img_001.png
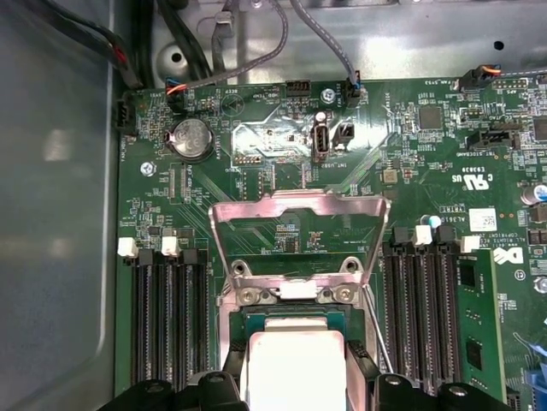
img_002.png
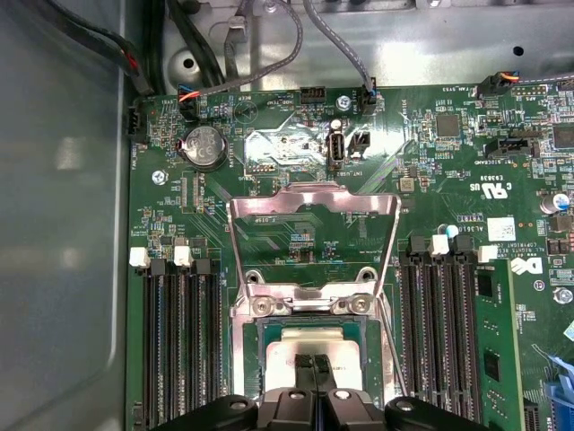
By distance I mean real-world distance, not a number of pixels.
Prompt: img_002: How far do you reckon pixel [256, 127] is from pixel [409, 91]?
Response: roughly 3.1 inches

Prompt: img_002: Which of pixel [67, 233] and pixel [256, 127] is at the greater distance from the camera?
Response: pixel [256, 127]

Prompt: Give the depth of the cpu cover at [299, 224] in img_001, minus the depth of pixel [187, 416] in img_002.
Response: 3.2 inches

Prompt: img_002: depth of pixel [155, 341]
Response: roughly 6.7 inches

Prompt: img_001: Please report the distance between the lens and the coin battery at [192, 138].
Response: roughly 6.7 inches

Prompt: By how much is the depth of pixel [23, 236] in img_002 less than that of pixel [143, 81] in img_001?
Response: 3.2 inches

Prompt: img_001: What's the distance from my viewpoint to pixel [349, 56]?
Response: roughly 7.6 inches

